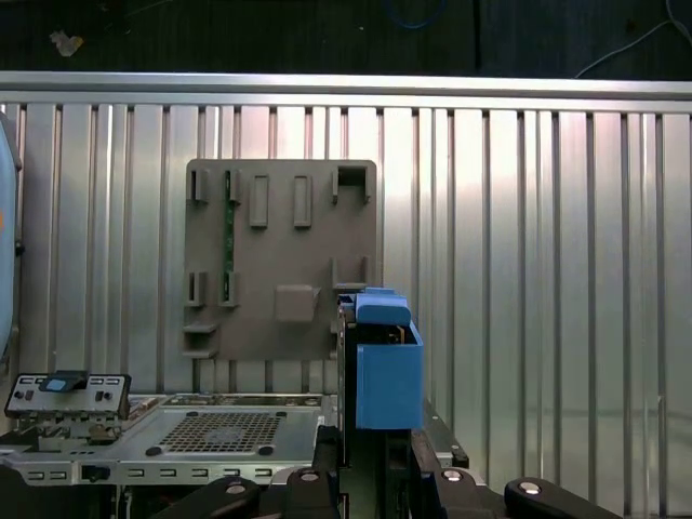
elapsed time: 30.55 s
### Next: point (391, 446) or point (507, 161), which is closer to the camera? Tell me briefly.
point (391, 446)

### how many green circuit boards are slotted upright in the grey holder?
One

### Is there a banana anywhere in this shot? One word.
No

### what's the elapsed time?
30.55 s

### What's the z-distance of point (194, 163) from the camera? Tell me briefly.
459 millimetres, roughly.

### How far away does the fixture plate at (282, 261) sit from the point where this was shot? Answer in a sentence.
The depth is 459 millimetres.

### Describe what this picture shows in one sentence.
A wrist-camera view of a gripper with a blue part at its center, over a ridged metal surface with a grey slotted fixture holding a green board and a metal chassis at lower left.

